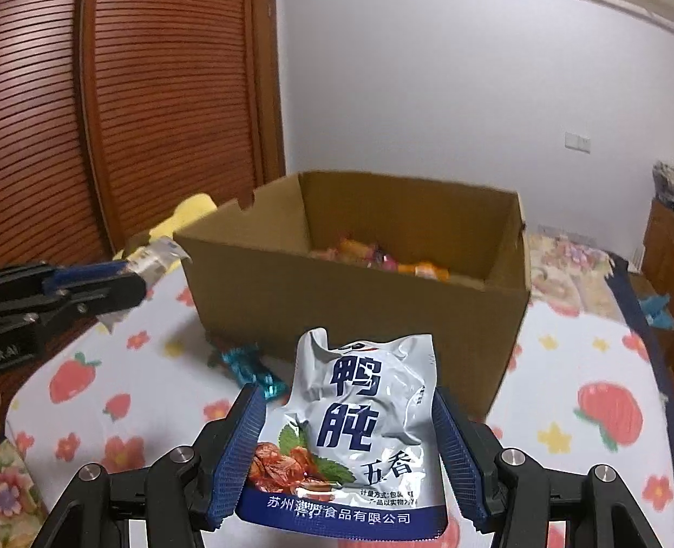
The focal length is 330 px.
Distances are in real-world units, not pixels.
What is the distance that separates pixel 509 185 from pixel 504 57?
80.2 cm

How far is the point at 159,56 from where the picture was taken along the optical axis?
0.755m

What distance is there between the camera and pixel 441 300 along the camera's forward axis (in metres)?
0.195

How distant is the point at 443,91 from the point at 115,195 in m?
1.774

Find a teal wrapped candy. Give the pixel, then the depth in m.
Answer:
[247,370], 0.280 m

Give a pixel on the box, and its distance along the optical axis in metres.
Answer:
(356, 279), 0.217 metres

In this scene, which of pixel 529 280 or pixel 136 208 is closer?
pixel 529 280

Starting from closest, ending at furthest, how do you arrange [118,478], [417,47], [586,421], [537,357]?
[118,478] → [586,421] → [537,357] → [417,47]

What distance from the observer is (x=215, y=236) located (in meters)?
0.344

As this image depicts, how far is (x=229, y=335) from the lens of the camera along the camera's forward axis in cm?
33.3

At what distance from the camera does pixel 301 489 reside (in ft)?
0.290

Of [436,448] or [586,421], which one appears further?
[586,421]

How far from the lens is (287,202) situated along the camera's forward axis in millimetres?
451

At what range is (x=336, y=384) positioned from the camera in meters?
0.113

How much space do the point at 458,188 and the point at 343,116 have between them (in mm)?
1921

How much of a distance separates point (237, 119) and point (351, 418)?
129.2cm

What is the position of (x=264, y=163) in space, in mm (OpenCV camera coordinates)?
(-305, -470, 1332)

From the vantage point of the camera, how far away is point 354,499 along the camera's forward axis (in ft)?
0.278

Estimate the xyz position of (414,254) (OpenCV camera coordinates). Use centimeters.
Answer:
(10.5, -2.7, 44.5)
